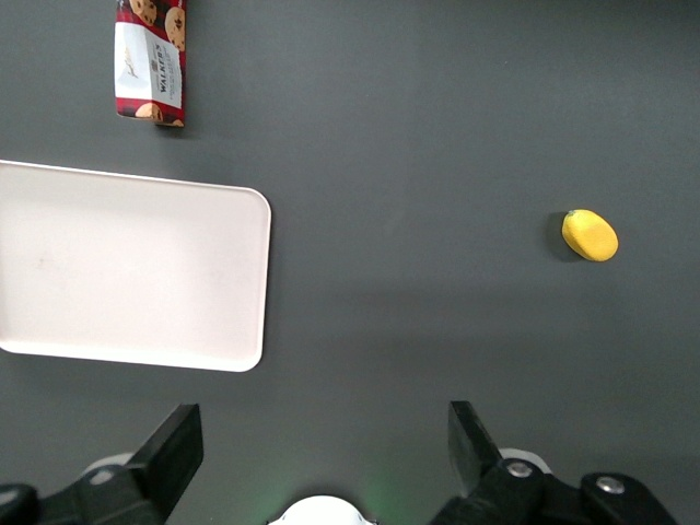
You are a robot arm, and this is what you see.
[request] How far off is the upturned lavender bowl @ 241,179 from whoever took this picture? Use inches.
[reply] Upturned lavender bowl not found.
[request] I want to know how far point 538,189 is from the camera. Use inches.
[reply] Around 22.8 in.
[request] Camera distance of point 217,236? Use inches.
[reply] Around 23.4 in.
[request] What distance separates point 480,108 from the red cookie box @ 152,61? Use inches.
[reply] Around 15.7 in.
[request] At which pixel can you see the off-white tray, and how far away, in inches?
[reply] 131,264, 23.6 in
